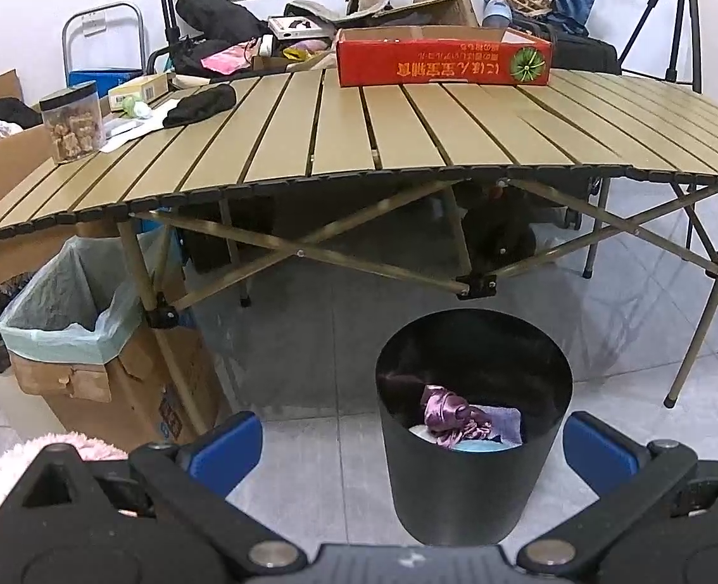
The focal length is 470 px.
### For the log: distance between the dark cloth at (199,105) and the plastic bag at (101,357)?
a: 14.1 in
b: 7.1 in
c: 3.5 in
a

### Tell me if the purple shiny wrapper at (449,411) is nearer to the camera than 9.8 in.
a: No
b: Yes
a

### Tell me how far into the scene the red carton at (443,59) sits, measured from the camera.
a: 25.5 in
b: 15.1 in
a

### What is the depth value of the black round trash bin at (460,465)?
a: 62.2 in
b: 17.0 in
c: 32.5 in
b

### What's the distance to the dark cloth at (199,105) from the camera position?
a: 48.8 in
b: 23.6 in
b

